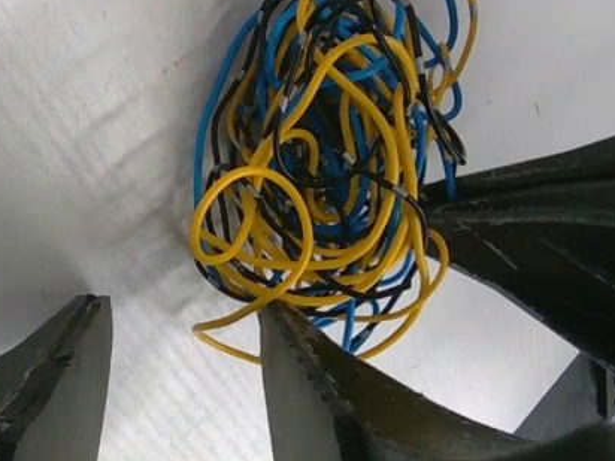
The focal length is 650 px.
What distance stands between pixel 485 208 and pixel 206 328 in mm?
78

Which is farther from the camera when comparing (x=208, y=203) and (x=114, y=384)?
(x=114, y=384)

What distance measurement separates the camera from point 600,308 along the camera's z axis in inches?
6.80

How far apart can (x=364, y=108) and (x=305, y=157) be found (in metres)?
0.02

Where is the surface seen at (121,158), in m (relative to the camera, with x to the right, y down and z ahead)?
(-0.043, -0.016, 0.142)

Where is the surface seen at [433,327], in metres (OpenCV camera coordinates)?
(0.047, 0.038, 0.261)

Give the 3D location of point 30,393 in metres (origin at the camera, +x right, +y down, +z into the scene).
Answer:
(-0.037, 0.022, 0.080)

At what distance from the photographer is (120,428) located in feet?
0.54

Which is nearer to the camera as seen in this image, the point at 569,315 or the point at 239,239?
the point at 239,239

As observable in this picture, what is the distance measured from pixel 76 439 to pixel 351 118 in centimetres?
9.0

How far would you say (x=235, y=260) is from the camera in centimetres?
14.9

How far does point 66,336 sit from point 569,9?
22.7cm

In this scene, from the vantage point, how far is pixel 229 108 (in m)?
0.15

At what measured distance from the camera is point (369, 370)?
98 mm

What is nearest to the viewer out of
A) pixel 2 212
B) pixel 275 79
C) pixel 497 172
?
pixel 2 212

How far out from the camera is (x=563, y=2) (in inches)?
9.93

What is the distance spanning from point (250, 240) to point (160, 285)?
2.8cm

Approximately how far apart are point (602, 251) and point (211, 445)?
11.9cm

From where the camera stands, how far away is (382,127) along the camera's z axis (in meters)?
0.14

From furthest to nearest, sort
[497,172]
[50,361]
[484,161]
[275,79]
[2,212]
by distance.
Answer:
[484,161] > [497,172] > [275,79] > [2,212] > [50,361]

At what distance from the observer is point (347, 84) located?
0.465 ft

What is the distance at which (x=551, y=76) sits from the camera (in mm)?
263

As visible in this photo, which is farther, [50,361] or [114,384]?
[114,384]
